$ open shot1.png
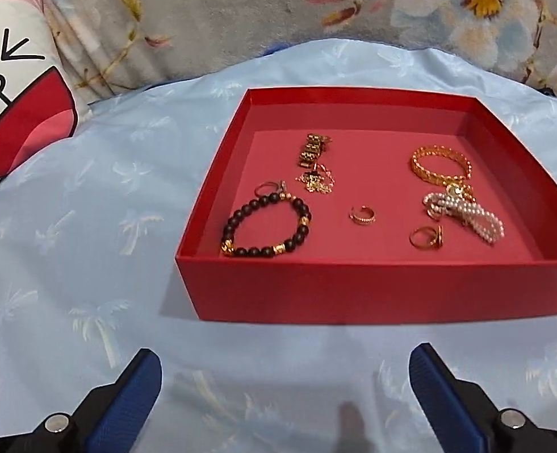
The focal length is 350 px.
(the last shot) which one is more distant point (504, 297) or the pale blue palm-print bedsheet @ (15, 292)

The pale blue palm-print bedsheet @ (15, 292).

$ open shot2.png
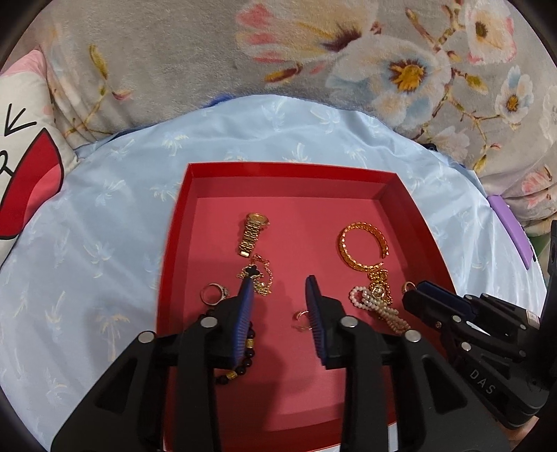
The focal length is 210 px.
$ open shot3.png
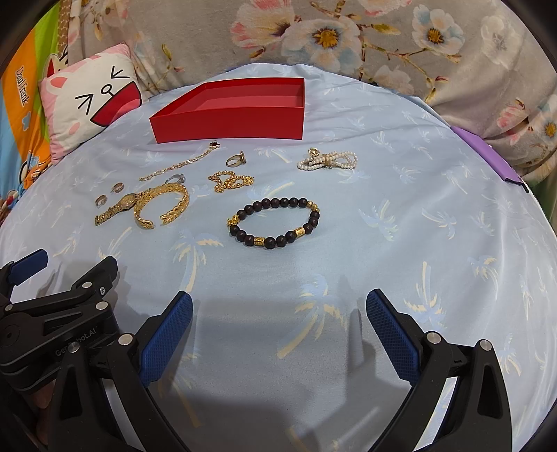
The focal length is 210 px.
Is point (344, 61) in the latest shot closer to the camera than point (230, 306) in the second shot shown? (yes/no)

No.

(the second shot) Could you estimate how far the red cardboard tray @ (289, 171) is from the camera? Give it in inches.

Around 8.5 inches.

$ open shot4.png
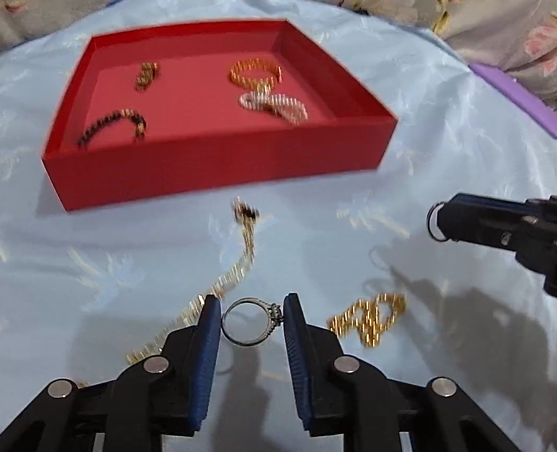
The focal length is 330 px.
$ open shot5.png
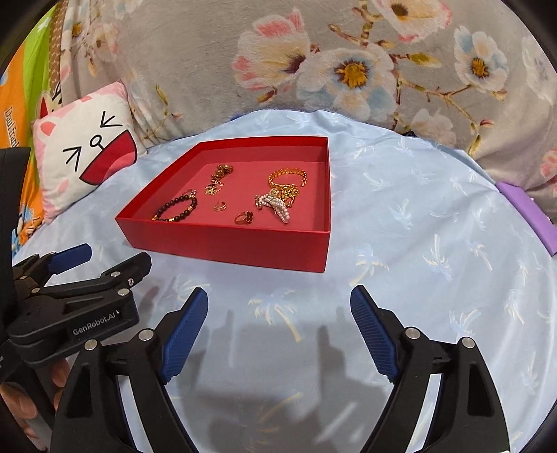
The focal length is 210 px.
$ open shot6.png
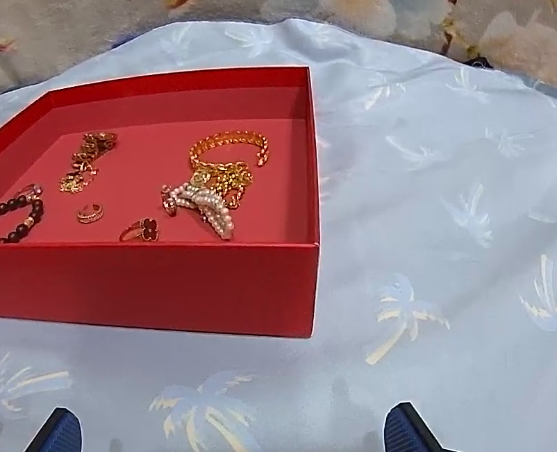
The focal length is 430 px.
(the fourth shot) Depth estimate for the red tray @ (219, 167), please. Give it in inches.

Around 7.8 inches.

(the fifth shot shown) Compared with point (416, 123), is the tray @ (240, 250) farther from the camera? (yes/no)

No.

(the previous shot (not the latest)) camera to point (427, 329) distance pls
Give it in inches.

Around 5.3 inches.

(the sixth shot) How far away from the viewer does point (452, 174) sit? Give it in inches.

Around 11.3 inches.

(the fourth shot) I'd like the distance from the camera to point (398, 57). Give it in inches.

Around 16.0 inches.

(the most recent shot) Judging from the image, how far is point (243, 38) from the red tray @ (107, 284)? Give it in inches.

Around 14.2 inches.

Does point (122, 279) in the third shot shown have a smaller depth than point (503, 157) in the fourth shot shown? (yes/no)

Yes.

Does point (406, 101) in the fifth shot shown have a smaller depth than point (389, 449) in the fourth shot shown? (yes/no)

No.

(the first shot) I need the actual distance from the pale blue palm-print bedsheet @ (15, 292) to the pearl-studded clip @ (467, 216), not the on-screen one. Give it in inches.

Around 13.2 inches.

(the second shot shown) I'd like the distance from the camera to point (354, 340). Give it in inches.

Around 2.6 inches.

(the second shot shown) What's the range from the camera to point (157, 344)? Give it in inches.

Around 2.5 inches.

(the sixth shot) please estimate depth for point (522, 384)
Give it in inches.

Around 6.0 inches.

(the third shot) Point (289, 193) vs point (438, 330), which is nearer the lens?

Point (438, 330).

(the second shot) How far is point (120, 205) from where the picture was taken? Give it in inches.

Around 7.8 inches.

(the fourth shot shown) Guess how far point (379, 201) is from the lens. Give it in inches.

Around 9.0 inches.

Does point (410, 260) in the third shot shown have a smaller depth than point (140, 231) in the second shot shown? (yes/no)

Yes.

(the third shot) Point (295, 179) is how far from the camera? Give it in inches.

Around 8.4 inches.

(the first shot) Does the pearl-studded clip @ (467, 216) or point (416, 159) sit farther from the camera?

Point (416, 159).

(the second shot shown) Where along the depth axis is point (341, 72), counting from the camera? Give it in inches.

Around 9.7 inches.

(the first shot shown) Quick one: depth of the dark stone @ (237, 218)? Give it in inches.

Around 9.5 inches.

